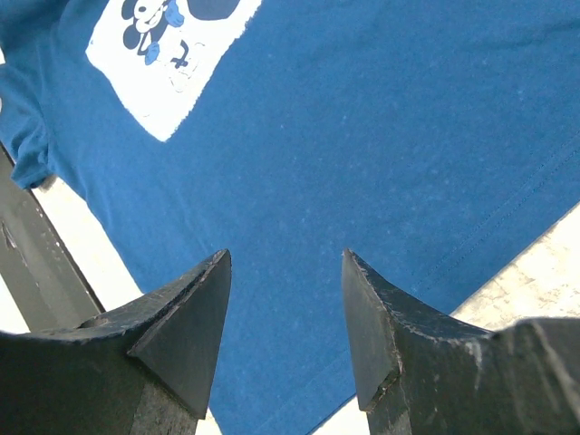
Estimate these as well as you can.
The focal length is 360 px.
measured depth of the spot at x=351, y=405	24.4 cm.
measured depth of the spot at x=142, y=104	35.1 cm.
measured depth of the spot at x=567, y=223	19.1 cm.
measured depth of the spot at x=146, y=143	34.7 cm.
